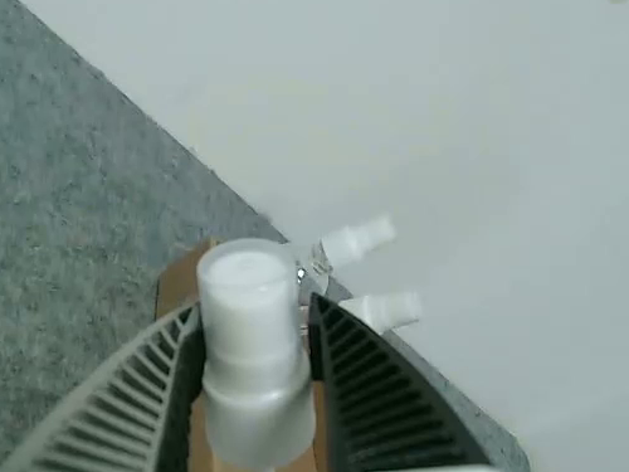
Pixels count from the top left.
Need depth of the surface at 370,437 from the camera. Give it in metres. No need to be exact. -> 0.09
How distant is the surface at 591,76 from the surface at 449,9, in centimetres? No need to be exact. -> 14
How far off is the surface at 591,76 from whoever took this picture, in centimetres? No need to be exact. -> 48
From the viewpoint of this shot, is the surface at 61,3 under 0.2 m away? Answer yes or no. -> no
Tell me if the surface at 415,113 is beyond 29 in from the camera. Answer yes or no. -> no
